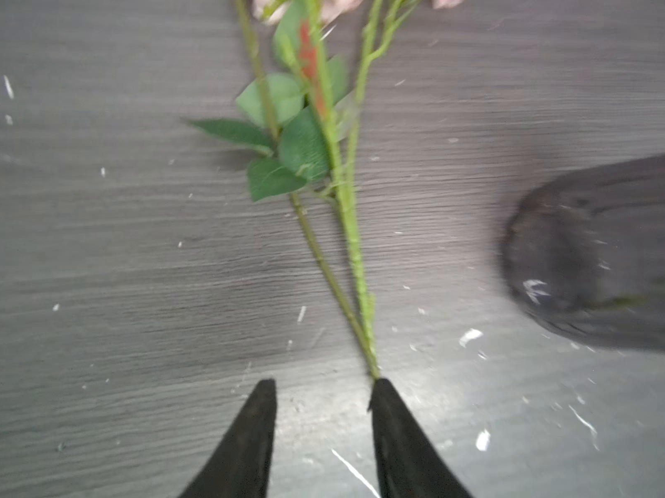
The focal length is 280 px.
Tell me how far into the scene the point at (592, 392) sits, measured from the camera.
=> 8.1 inches
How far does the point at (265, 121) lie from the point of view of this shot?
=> 6.8 inches
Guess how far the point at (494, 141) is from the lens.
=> 8.1 inches
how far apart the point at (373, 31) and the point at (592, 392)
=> 11.1 inches
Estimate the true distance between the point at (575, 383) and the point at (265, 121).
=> 10.5 inches
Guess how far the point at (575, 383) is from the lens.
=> 8.0 inches
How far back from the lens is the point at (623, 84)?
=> 9.3 inches
